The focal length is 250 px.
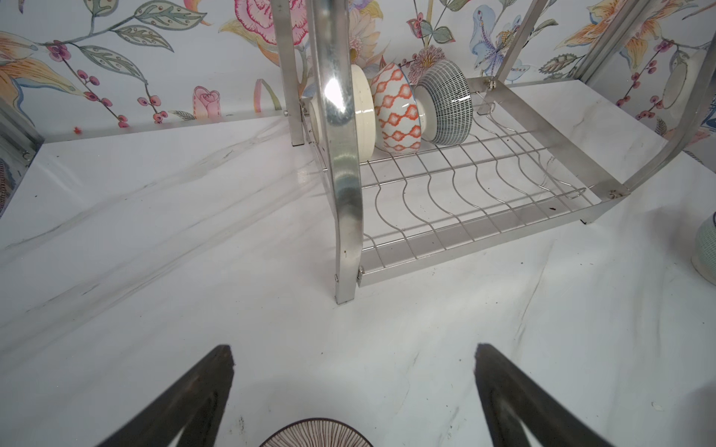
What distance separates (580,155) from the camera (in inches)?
14.24

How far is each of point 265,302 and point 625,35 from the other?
936 millimetres

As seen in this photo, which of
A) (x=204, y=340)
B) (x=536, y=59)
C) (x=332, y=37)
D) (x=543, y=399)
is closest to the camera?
(x=543, y=399)

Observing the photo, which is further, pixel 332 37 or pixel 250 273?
pixel 250 273

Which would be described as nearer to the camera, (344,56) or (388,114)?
(344,56)

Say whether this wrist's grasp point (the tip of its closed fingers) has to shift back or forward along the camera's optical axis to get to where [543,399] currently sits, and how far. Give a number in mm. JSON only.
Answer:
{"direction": "back", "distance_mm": 27}

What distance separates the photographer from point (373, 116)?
29.2cm

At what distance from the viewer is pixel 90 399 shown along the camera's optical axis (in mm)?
222

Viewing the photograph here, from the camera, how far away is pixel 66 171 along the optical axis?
361mm

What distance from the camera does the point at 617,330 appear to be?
0.29 meters

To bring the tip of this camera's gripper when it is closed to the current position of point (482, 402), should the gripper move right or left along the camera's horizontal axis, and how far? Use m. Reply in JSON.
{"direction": "right", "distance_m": 0.047}

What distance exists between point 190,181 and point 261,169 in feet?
0.33

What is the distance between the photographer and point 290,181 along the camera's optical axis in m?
0.38

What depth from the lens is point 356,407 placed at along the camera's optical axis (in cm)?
23.2

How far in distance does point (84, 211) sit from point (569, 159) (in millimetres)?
683

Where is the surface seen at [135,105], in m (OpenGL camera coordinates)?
(-0.376, 0.180, -0.432)

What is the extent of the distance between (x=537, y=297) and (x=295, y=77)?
0.41m

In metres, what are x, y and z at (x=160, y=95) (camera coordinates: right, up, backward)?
(-0.333, 0.196, -0.432)

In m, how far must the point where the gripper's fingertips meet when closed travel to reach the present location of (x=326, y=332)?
0.19

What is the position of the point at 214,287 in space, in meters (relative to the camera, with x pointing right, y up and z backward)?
(-0.158, -0.074, -0.284)

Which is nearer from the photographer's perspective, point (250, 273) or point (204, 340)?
point (204, 340)

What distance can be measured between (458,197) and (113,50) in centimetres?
55.5

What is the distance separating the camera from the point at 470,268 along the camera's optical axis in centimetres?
32.0

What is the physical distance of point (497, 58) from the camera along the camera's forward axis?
596 mm

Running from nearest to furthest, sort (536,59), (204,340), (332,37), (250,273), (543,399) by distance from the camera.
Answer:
(543,399) → (332,37) → (204,340) → (250,273) → (536,59)

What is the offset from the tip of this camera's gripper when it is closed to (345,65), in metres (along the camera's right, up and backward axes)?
(-0.004, 0.128, -0.042)

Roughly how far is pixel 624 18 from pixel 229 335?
0.97 meters
